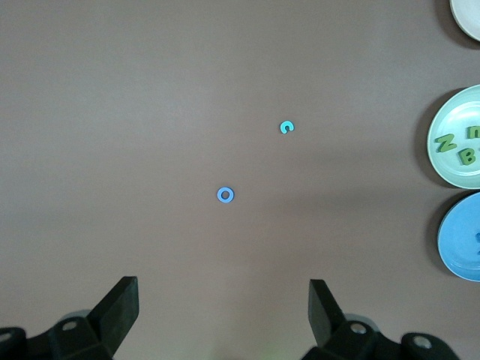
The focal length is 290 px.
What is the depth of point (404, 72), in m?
0.551
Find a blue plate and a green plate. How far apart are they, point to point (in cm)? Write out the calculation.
Blue plate: pixel (457, 247), depth: about 60.7 cm
Green plate: pixel (465, 112), depth: about 55.7 cm
Gap in the image plane: about 27.5 cm
Depth gap = 60.7 - 55.7 = 5.0 cm
Distance = sqrt(gap in the image plane^2 + depth gap^2) = sqrt(27.5^2 + 5.0^2) = 28.0 cm
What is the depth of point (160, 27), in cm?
54.6
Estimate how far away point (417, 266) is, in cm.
62.5
